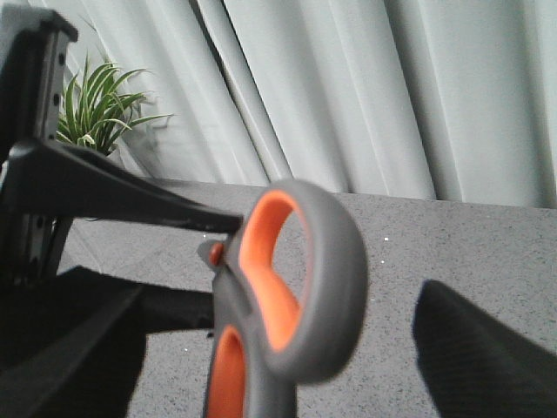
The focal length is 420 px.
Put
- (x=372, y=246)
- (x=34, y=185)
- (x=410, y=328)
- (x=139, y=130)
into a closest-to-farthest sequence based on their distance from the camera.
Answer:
(x=410, y=328) → (x=34, y=185) → (x=372, y=246) → (x=139, y=130)

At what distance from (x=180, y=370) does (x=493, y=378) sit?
1.677 feet

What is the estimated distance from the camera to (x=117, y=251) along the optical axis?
2.900 ft

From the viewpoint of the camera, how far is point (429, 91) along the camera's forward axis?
571mm

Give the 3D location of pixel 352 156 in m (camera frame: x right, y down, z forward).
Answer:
(0.119, -0.074, 0.725)

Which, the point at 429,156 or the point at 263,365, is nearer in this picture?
the point at 263,365

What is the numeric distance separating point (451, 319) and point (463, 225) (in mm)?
520

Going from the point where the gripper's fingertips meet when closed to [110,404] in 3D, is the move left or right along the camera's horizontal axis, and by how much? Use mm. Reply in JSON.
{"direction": "left", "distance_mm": 34}

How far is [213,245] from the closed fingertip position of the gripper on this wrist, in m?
0.059

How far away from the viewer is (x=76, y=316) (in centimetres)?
14.5

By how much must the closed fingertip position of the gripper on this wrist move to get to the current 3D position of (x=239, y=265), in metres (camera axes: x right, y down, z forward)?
(-0.013, -0.013, 0.003)

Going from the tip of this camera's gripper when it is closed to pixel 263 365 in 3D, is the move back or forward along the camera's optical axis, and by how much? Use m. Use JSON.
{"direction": "back", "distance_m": 0.029}

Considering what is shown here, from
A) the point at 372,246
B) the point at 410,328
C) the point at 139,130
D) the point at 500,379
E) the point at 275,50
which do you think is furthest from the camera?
the point at 139,130

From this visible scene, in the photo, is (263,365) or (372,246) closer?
(263,365)

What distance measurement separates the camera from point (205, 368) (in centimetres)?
50.9

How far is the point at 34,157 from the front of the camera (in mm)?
134

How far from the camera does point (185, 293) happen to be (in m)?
0.157

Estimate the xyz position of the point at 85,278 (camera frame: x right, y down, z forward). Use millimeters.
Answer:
(-73, 29, 160)

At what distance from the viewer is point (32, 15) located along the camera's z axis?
5.99 inches

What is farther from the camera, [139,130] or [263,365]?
[139,130]

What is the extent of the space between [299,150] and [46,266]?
61.7 centimetres

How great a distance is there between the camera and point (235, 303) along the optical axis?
0.380 feet

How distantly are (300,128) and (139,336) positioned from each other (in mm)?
641

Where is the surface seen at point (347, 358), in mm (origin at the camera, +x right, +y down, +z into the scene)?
(11, 27, 72)

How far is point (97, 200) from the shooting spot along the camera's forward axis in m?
0.138

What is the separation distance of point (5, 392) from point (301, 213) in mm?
59

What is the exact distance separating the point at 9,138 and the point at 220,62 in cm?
68.0
